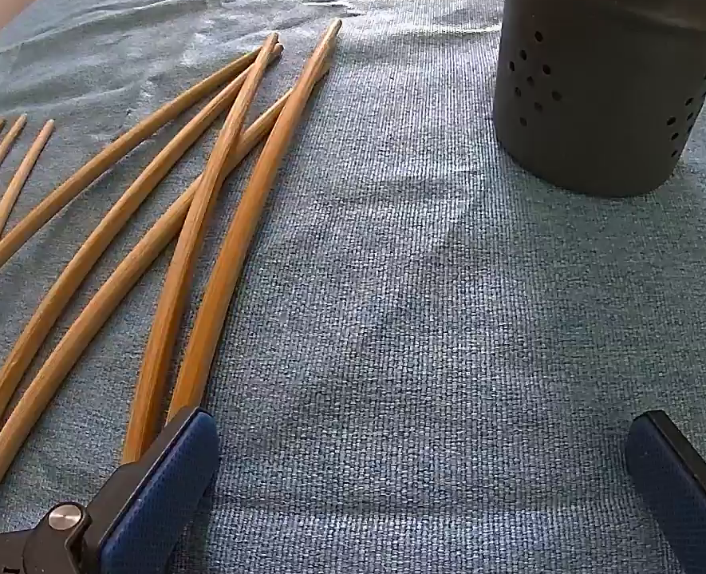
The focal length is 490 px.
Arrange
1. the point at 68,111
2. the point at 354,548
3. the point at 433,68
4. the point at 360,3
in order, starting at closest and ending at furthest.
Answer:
1. the point at 354,548
2. the point at 433,68
3. the point at 68,111
4. the point at 360,3

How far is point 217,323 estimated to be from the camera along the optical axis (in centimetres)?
13.2

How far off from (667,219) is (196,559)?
0.171 metres

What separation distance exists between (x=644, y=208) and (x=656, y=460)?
9.3 centimetres

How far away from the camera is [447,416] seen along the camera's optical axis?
11.3 centimetres

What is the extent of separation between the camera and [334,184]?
161mm

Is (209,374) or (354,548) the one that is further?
(209,374)

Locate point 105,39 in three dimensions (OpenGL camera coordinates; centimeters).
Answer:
(-17.3, 16.1, -26.9)

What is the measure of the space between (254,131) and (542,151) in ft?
0.345

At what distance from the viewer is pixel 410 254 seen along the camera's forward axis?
0.141m

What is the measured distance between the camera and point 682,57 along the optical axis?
3.89 inches

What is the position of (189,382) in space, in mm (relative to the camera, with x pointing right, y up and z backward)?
(-43, -25, -122)

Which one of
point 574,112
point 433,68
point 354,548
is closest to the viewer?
point 354,548

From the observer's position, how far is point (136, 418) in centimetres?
11.4

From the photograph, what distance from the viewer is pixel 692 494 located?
68mm

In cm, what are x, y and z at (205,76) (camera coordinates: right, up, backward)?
(-7.3, 9.9, -21.2)

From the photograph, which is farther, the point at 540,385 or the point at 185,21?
the point at 185,21

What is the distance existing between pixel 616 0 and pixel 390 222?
0.092 meters

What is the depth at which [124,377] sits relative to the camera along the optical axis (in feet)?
0.420

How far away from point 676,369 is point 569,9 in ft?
0.327

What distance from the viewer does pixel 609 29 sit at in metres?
0.098

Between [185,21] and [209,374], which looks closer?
[209,374]

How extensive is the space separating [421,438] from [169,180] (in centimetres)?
12.9
